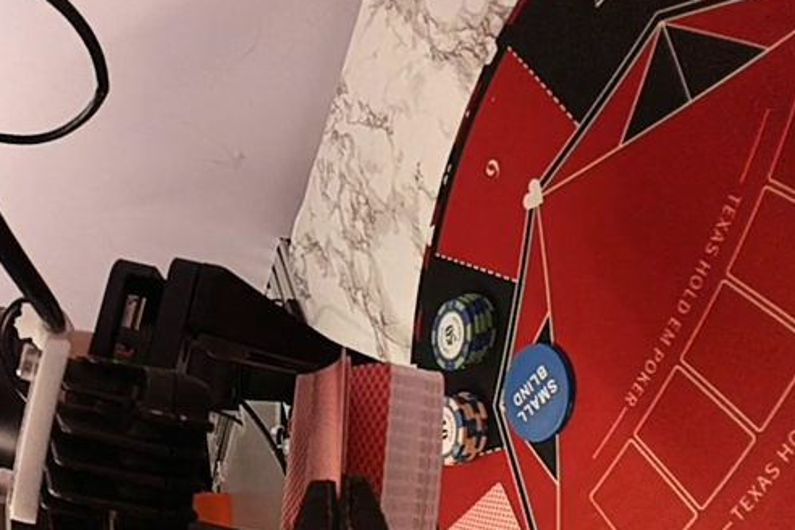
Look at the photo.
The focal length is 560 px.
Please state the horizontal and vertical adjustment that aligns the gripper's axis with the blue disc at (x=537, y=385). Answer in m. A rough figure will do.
0.10m to the right, then 0.09m down

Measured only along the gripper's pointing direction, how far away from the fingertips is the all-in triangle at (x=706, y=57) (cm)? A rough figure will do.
13cm

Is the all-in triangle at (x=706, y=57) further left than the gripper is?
no

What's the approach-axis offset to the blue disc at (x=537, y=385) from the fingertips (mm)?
126mm

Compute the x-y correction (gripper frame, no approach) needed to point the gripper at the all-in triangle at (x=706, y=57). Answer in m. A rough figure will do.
0.15m to the right, then 0.07m up

